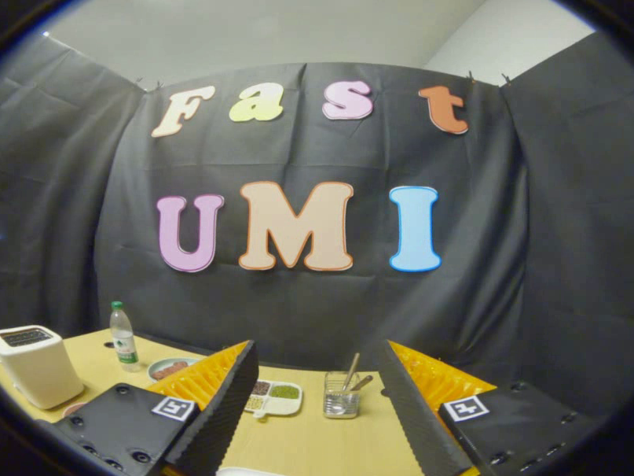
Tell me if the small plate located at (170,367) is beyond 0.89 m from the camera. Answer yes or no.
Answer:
no
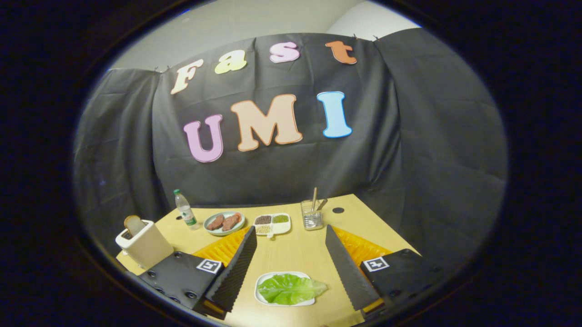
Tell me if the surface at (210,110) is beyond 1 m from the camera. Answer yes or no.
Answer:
no
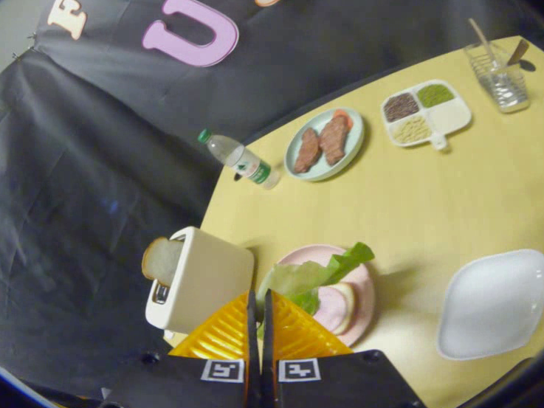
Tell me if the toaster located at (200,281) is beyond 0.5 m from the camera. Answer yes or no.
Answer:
no
